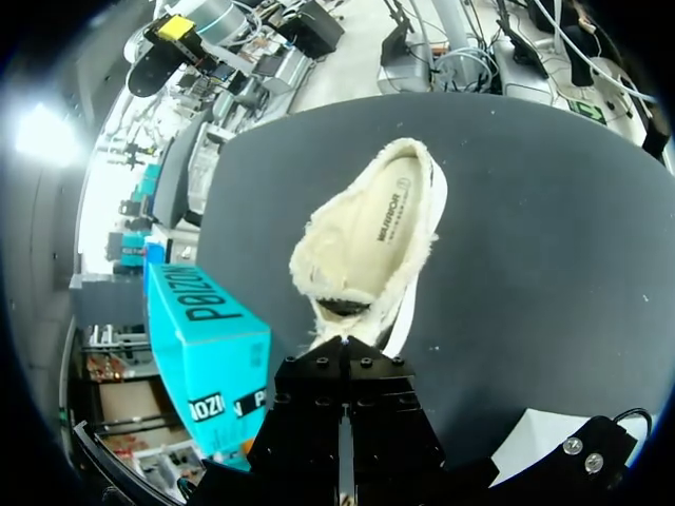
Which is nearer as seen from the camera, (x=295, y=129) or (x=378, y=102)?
(x=378, y=102)

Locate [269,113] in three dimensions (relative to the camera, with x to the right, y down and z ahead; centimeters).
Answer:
(-64.2, -126.7, 156.6)

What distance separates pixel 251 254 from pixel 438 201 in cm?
32.9

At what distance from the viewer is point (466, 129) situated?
0.652 ft

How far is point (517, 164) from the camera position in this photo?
168mm

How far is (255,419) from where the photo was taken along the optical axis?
337 mm

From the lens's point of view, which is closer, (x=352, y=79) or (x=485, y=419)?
(x=485, y=419)

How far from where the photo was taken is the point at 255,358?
0.32 meters

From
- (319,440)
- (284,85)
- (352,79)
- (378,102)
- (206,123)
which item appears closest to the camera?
(319,440)

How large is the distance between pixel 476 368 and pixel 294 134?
0.45 m

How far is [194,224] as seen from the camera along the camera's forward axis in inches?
40.41

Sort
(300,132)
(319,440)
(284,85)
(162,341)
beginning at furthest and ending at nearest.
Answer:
1. (284,85)
2. (162,341)
3. (300,132)
4. (319,440)

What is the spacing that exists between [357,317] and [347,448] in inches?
10.08

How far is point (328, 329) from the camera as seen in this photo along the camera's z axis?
0.570ft

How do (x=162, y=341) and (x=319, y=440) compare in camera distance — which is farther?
(x=162, y=341)

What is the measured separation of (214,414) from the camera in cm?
25.7

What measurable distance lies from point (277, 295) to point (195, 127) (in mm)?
1225

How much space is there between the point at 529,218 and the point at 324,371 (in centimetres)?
22.7

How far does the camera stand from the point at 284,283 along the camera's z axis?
1.100 feet

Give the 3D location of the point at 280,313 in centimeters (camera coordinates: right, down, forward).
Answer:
(-10.0, 8.7, 33.7)

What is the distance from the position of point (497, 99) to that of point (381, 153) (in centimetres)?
18.2

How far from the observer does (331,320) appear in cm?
17.4

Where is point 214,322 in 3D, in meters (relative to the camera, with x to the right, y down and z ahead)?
(-0.201, 0.099, 0.297)
